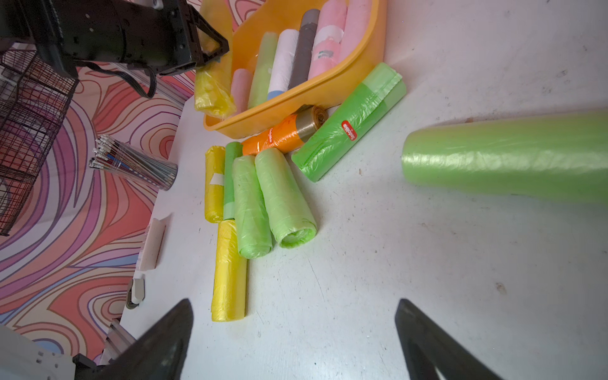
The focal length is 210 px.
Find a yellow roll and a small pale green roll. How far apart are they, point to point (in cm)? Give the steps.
Yellow roll: pixel (231, 264), depth ≈ 31.1 cm
Small pale green roll: pixel (254, 236), depth ≈ 28.6 cm
Offset in the image plane ≈ 5.8 cm
Depth offset = 31.1 - 28.6 = 2.5 cm
Straight-line distance = √(offset in the image plane² + depth offset²) = √(5.8² + 2.5²) = 6.3 cm
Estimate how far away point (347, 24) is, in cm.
29.3
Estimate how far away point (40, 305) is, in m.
0.524
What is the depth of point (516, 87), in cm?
19.1
